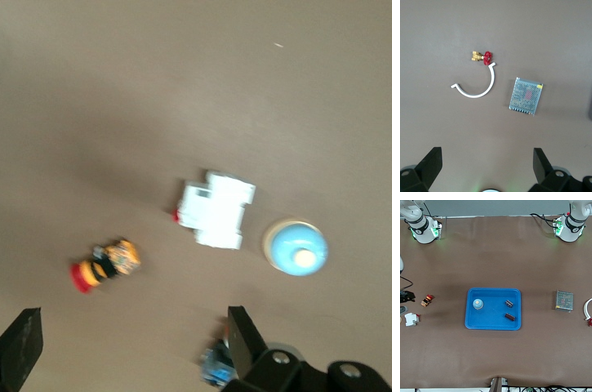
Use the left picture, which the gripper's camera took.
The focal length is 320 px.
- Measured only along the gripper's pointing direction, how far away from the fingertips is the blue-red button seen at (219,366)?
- 19.4 centimeters
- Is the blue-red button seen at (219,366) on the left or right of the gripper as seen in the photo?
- right
